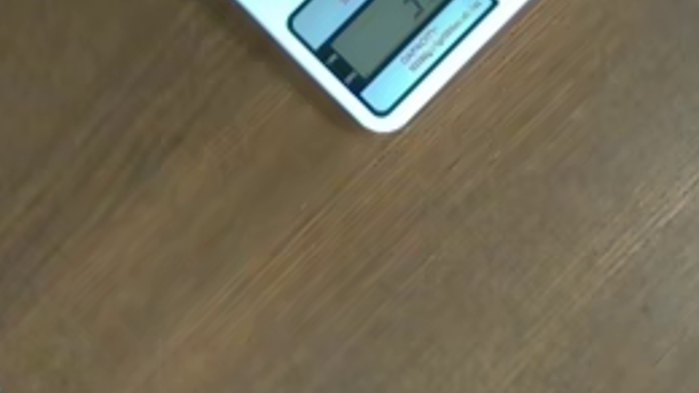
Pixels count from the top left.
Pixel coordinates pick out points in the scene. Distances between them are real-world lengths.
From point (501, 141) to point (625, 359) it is 10.3 centimeters.
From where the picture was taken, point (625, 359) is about 35.4 centimeters away.
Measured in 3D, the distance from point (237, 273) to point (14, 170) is 10.5 centimeters.
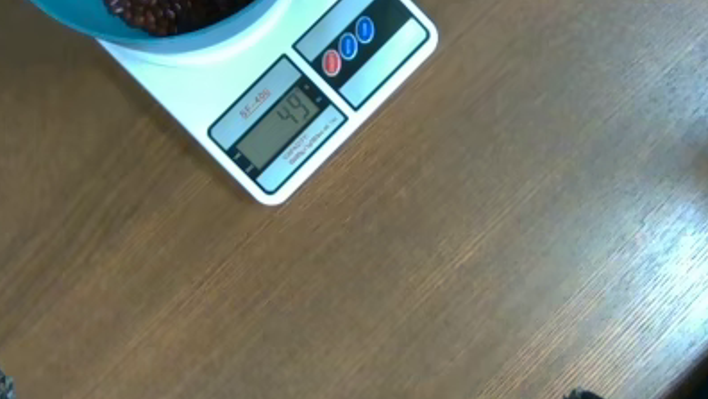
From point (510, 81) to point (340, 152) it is 11.8 centimeters.
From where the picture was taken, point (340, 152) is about 36.9 centimeters away.
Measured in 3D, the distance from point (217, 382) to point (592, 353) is 23.1 centimeters.
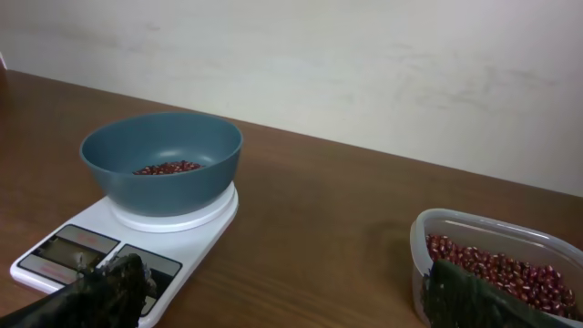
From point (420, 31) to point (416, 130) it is 17.9 centimeters.
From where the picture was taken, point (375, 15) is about 51.1 centimeters away.
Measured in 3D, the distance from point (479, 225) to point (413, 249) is 9.4 centimeters.
